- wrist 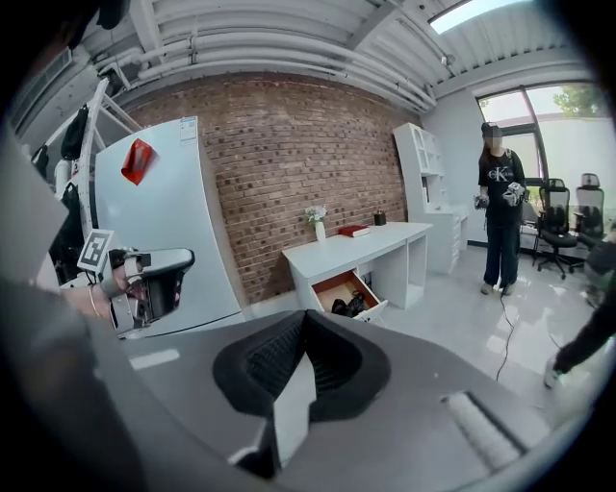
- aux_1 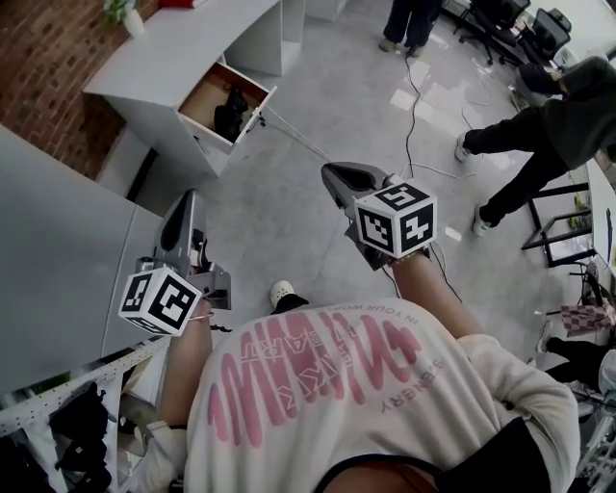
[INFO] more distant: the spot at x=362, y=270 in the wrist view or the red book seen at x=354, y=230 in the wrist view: The spot at x=362, y=270 in the wrist view
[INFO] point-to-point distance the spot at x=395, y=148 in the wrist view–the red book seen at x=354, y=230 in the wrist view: 148 cm
